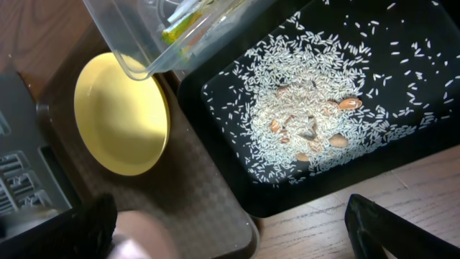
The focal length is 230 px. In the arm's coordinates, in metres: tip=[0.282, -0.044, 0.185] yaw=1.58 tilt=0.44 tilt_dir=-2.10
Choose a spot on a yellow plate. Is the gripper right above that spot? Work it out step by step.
Yellow plate: pixel (122, 111)
Spot straight below the gripper: (291, 127)
Offset right in the picture: about -0.258 m
Offset up in the picture: about 0.004 m
Picture right, in the arm's axes = (cos(yaw), sin(yaw)) = (cos(1.58), sin(1.58)) = (-0.009, 1.000)
Picture up, in the arm's axes = (-sin(yaw), cos(yaw)) = (-1.000, -0.009)
Move = offset right * picture right + offset up * picture up = -0.258 * (-0.009, 1.000) + 0.004 * (-1.000, -0.009) = (-0.002, -0.258) m
Goal = tip + move = (0.282, -0.044) + (-0.002, -0.258) = (0.280, -0.302) m
Length of the move = sqrt((-0.002)^2 + (-0.258)^2) = 0.258 m
Lined up (within 0.02 m)? 0.258 >= 0.02, so no
